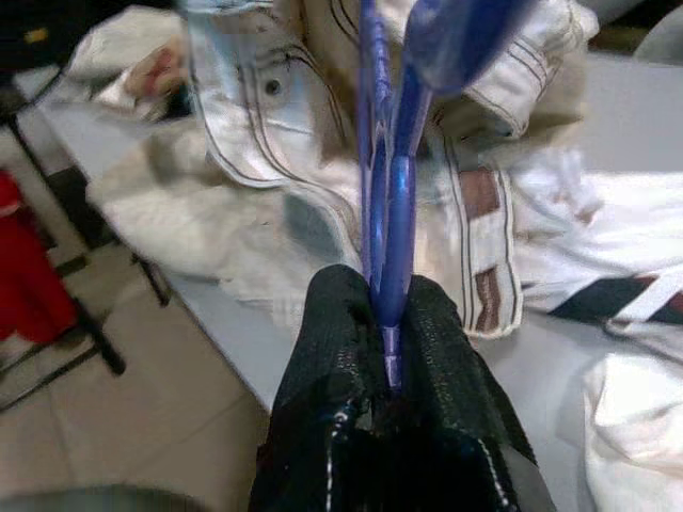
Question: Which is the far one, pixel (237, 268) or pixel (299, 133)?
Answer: pixel (237, 268)

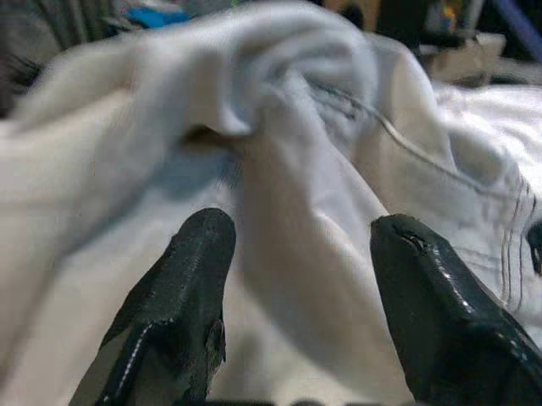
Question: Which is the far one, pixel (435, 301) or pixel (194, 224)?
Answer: pixel (194, 224)

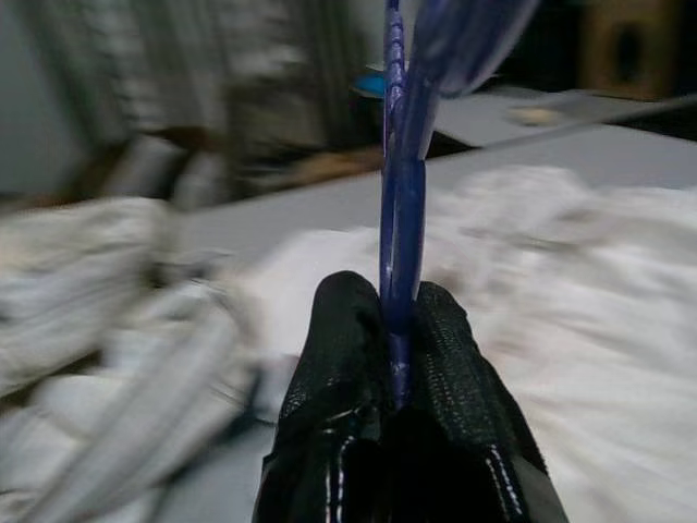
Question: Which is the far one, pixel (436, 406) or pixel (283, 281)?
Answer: pixel (283, 281)

